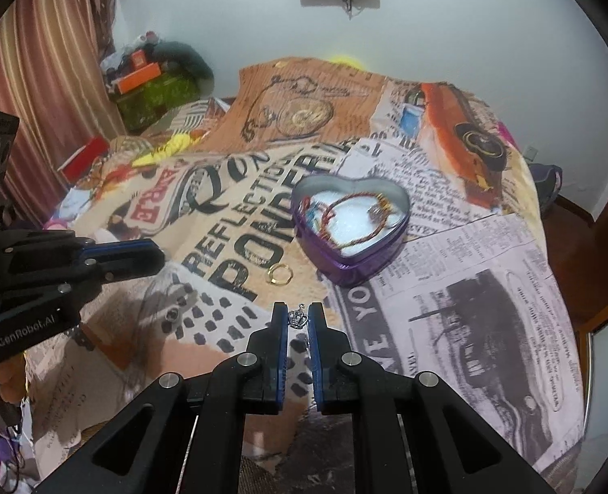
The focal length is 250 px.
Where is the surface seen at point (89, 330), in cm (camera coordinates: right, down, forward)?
(-16.8, 6.6, 13.4)

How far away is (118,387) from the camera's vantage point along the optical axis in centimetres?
10.9

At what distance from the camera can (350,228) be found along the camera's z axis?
0.606 ft

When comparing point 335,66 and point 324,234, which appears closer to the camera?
point 324,234

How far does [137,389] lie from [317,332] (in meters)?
0.124

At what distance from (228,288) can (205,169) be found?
195 millimetres

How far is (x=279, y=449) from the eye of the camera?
3.71 inches

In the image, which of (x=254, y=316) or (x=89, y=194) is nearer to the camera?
(x=254, y=316)

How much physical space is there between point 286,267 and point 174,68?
165.9 cm

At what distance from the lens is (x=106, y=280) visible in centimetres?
9.8

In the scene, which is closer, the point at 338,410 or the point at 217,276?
the point at 338,410

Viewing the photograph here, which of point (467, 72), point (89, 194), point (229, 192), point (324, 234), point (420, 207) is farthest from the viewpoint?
point (467, 72)

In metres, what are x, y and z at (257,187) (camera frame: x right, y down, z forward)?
(-0.049, -0.063, 0.256)

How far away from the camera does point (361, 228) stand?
0.602ft

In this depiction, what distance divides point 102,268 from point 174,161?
0.388m

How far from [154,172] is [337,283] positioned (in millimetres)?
311

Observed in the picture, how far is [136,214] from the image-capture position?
26.1cm

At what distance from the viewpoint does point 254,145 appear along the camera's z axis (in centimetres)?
49.5

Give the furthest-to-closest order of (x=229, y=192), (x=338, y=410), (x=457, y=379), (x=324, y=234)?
(x=229, y=192), (x=324, y=234), (x=457, y=379), (x=338, y=410)

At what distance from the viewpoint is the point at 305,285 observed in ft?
0.604

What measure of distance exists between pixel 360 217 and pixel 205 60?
1763 millimetres

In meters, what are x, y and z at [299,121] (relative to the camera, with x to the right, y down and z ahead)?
(-0.008, -0.278, 0.505)

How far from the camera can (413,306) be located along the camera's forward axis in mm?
161
